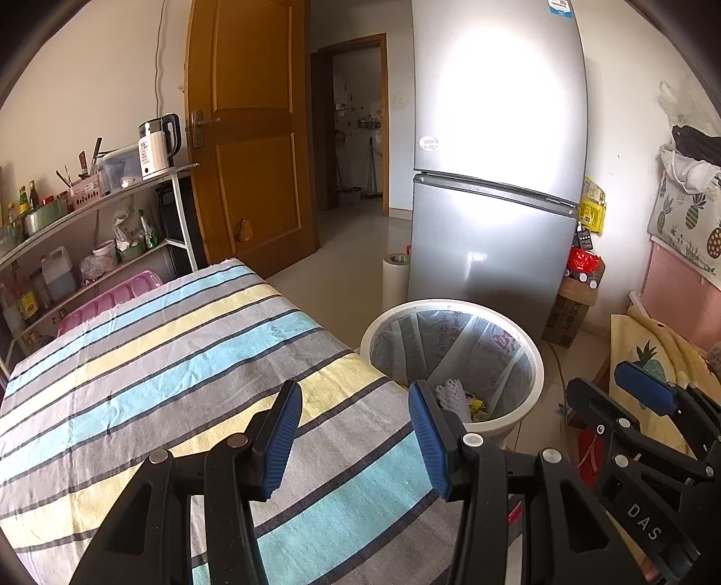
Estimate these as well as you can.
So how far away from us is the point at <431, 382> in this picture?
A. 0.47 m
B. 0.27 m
A.
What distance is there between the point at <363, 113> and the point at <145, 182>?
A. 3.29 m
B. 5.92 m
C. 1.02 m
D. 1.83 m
A.
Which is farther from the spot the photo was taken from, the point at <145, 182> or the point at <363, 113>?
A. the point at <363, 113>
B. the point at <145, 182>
A.
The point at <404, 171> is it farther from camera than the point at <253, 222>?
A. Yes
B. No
A.
